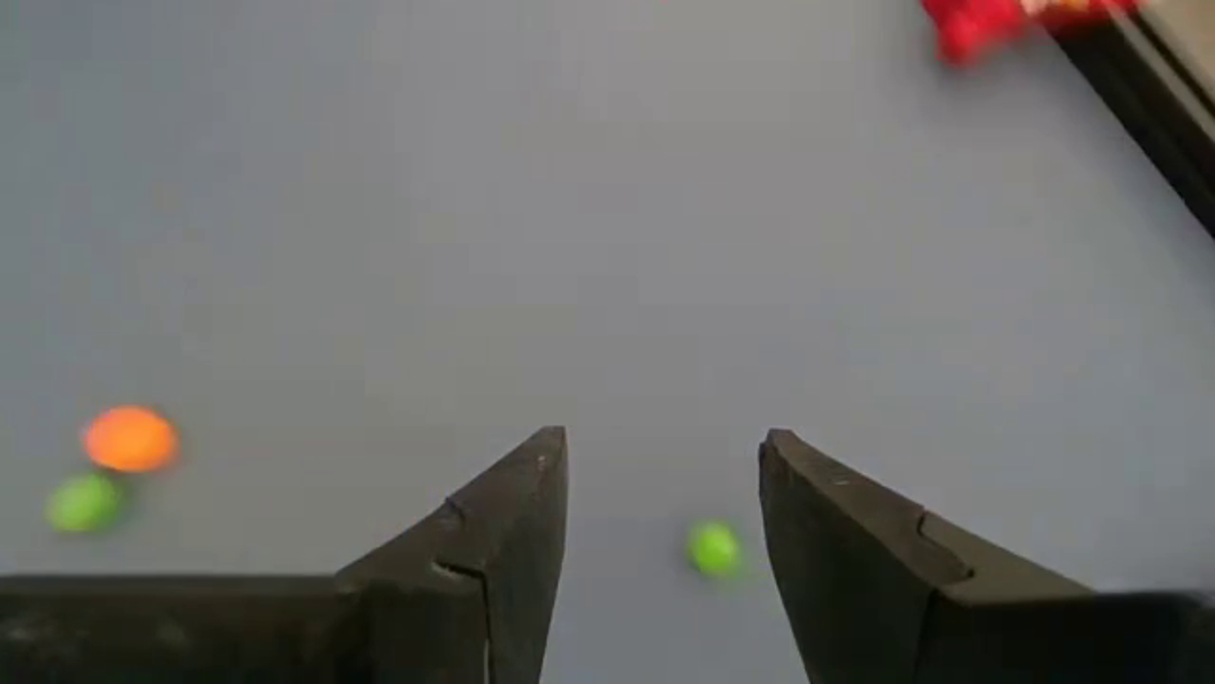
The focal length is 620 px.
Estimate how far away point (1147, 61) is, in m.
0.222
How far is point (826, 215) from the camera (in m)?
0.205
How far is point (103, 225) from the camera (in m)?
0.171
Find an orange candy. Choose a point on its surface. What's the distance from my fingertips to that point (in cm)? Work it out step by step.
Where the fingertips would meet: at (670, 449), depth ~ 10.9 cm
Orange candy: at (128, 434), depth ~ 15.4 cm
Ahead = object depth - fingertip depth = 15.4 - 10.9 = 4.5 cm
Right of the fingertips ~ -13.3 cm
Down from the fingertips ~ 0.4 cm
Straight-line distance = sqrt(ahead**2 + right**2 + down**2) = sqrt(4.5**2 + (-13.3)**2 + 0.4**2) = 14.0 cm
